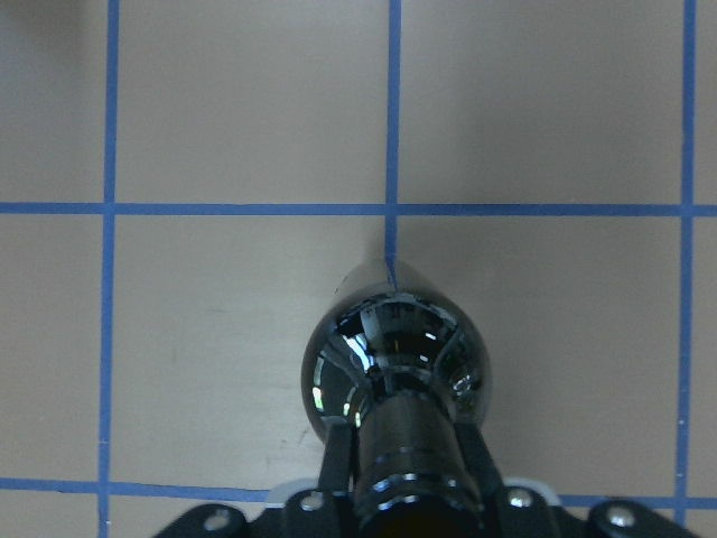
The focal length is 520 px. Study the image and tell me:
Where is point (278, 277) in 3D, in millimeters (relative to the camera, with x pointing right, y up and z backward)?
(-71, -8, -434)

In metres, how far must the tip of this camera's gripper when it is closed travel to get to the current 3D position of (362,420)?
0.022

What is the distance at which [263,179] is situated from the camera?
0.434m

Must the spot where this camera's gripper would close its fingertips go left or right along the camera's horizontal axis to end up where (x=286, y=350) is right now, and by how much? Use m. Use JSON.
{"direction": "left", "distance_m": 0.077}

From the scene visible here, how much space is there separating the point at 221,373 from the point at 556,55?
38.3 cm

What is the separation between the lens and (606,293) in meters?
0.424

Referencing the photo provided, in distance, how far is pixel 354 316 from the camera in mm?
217

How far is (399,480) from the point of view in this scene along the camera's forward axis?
0.125m

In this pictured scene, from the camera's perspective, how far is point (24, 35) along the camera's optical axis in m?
0.440

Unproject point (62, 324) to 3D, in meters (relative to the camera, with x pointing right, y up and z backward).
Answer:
(-0.257, -0.048, -0.442)

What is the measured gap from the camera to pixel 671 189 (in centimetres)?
42.1

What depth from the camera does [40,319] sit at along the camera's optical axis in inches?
17.42

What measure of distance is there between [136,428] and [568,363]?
0.367 meters

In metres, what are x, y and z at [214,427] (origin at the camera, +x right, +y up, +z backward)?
(-0.126, -0.135, -0.437)

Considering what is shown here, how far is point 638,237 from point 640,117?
9.8 centimetres

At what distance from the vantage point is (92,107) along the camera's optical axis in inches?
17.27

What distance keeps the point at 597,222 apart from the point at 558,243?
36mm

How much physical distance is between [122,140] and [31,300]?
0.158m

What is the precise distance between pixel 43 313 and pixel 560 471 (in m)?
0.456

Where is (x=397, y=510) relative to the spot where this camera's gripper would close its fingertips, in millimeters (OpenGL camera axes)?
(-4, 3, 43)

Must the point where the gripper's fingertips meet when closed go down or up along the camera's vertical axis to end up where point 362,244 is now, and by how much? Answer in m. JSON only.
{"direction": "up", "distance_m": 0.078}

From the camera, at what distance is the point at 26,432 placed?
44.4cm
